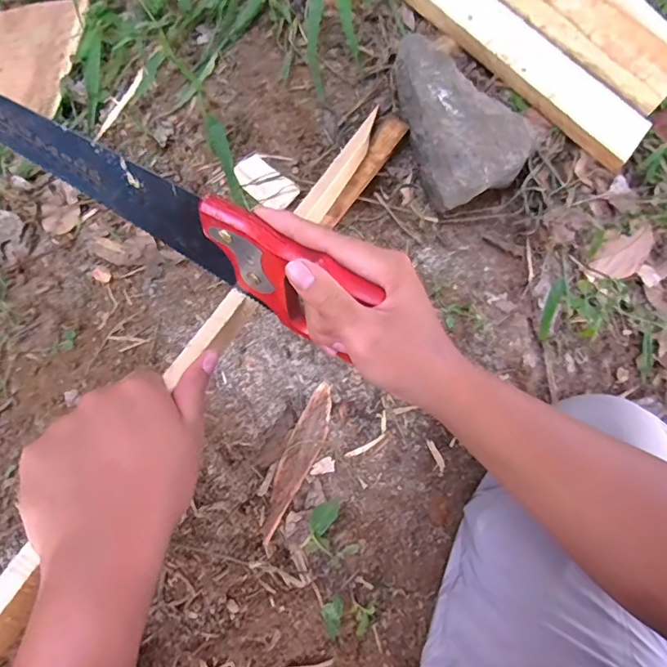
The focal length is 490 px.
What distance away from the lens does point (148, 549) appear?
276 millimetres

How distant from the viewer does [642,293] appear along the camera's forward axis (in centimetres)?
59.7

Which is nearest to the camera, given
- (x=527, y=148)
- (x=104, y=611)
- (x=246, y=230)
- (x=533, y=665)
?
(x=104, y=611)

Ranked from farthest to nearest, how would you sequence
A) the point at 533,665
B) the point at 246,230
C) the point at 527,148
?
the point at 527,148, the point at 533,665, the point at 246,230

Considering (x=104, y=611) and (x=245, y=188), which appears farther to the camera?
(x=245, y=188)

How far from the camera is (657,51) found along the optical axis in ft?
1.698

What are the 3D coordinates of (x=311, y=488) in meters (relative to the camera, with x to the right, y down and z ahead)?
(-0.021, 0.148, 0.470)

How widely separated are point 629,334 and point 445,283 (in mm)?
257

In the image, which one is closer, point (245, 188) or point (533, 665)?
point (533, 665)

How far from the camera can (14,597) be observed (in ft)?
0.915

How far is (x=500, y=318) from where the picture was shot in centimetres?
53.5

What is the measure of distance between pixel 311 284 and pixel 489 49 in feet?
1.335

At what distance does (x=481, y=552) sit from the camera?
0.461 metres

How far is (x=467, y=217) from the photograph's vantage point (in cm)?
54.4

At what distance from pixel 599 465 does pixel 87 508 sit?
12.56 inches

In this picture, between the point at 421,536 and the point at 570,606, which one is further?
the point at 421,536

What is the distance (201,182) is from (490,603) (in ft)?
1.687

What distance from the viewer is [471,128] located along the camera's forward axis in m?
0.493

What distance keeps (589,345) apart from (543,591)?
12.01 inches

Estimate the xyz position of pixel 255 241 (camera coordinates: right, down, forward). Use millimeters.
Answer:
(-51, -60, 319)

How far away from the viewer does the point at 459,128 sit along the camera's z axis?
49.2 centimetres

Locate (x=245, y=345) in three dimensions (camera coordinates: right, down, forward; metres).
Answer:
(-0.090, 0.012, 0.502)

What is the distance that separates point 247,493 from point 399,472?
15.5 centimetres
